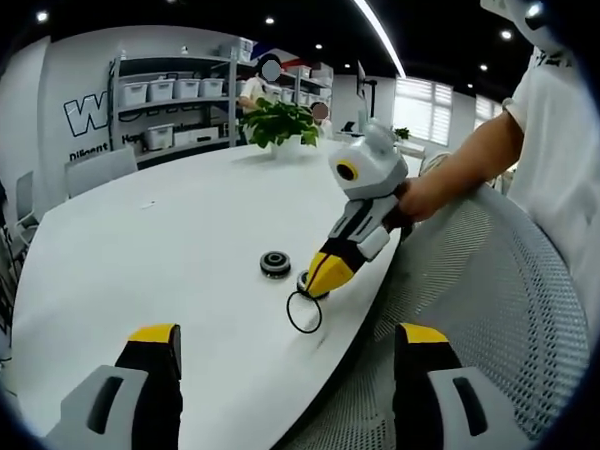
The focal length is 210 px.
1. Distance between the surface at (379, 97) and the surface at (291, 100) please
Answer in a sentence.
distance from the surface at (379, 97) to the surface at (291, 100) is roughly 2994 mm
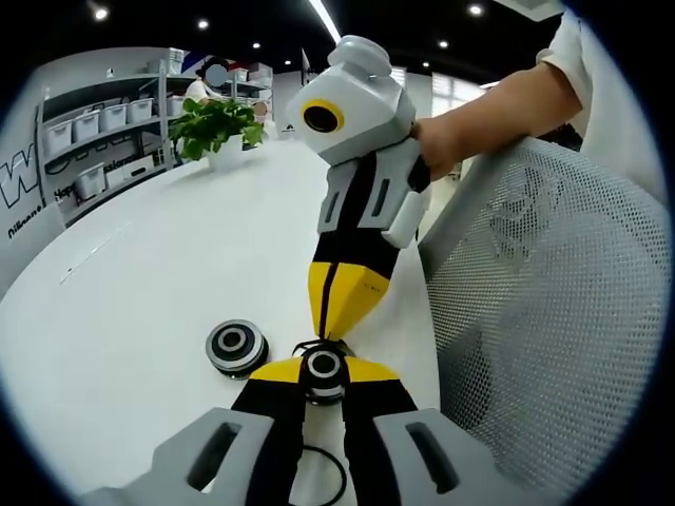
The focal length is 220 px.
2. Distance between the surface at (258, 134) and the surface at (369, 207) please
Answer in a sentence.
distance from the surface at (258, 134) to the surface at (369, 207) is roughly 726 mm
